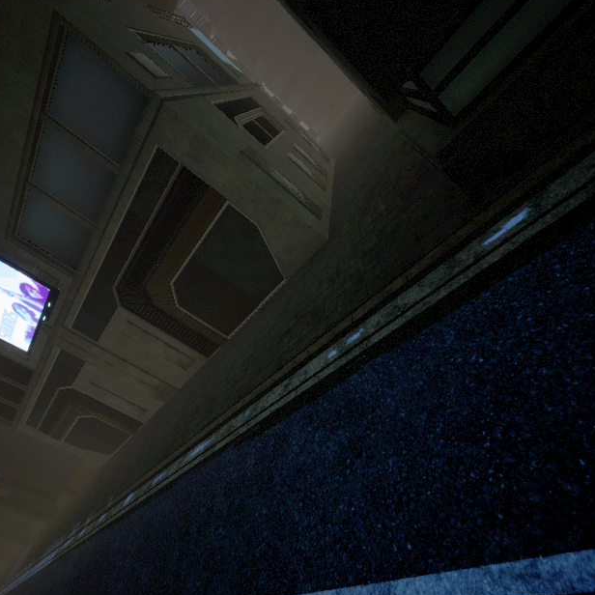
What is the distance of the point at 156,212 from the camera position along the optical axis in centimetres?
1036

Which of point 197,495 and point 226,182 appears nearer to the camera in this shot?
point 197,495

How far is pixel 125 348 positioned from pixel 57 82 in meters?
10.3

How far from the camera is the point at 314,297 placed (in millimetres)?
7934

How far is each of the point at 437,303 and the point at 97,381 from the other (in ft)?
58.7

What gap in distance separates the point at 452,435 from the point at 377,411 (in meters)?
1.07

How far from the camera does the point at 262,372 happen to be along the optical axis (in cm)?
776

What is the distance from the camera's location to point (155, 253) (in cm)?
1130

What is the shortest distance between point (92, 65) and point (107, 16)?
2641mm

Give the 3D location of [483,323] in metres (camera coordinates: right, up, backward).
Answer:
(2.04, -0.28, -3.39)

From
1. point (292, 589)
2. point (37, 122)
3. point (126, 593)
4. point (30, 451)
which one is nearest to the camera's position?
point (292, 589)

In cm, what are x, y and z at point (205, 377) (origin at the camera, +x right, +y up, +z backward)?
(-377, -327, -1264)

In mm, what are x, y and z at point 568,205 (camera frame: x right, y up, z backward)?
(2992, 1017, -3415)

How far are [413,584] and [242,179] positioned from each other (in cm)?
940

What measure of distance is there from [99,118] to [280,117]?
1046cm

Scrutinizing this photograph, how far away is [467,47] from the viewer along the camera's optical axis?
13.2 ft

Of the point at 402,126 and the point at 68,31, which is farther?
the point at 68,31

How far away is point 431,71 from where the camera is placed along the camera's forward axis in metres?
4.20

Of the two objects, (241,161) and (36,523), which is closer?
(241,161)

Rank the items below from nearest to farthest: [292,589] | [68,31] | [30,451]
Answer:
[292,589], [68,31], [30,451]

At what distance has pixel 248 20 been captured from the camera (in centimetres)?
3792

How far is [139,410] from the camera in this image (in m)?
17.4

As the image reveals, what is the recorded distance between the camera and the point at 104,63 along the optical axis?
823cm
